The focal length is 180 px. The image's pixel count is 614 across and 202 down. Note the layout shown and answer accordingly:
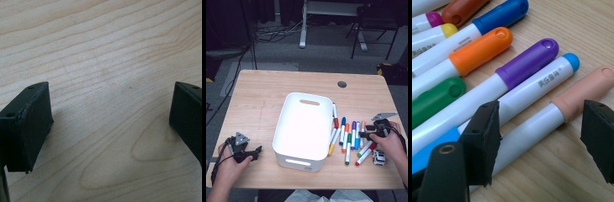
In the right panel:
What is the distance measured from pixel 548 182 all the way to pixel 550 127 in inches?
1.26

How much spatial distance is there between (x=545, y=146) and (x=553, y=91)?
38 mm

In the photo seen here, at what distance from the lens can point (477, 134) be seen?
0.07 metres

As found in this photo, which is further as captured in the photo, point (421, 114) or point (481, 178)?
point (421, 114)

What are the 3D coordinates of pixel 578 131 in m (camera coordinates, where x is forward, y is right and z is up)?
(0.114, 0.042, -0.020)

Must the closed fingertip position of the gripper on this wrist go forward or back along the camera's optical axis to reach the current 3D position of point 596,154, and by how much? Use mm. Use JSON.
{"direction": "back", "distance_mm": 34}

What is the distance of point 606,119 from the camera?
7.1 cm

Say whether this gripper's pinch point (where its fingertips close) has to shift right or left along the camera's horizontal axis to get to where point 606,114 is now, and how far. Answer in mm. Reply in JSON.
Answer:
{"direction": "right", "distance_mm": 23}

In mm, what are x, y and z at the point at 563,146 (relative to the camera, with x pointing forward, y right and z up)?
(112, 32, -28)

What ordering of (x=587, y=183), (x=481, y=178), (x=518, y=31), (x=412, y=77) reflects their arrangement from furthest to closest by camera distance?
(x=518, y=31) → (x=412, y=77) → (x=587, y=183) → (x=481, y=178)

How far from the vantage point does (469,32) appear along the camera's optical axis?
135 mm

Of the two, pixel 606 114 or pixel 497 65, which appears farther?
pixel 497 65

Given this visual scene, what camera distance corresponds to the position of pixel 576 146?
4.37 inches

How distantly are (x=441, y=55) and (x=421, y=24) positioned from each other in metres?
0.04

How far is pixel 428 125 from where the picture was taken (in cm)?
11.0

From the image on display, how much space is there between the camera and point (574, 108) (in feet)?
0.36

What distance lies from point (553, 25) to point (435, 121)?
114 millimetres

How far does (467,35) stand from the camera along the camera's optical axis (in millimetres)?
135

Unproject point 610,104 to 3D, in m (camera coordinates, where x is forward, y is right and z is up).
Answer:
(0.118, 0.065, -0.002)

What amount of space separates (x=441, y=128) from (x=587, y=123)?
80 mm

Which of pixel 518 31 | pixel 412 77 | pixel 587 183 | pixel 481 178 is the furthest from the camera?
pixel 518 31

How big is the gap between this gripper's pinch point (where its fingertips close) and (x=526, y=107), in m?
0.01

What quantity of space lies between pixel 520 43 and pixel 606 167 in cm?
10.8

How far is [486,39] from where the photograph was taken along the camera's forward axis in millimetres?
129

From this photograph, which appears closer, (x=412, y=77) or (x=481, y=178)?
(x=481, y=178)

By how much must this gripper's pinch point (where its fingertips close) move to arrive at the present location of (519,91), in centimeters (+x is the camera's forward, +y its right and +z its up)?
(0.4, -1.2, 1.5)

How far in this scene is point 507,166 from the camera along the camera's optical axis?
0.11 meters
